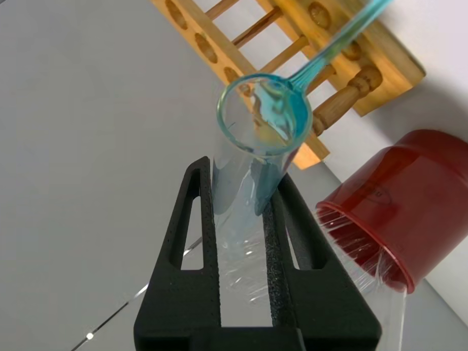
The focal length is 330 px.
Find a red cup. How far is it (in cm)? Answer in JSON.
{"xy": [412, 199], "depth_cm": 19.8}
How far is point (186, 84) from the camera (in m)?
0.424
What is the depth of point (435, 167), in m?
0.203
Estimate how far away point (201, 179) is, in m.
0.119
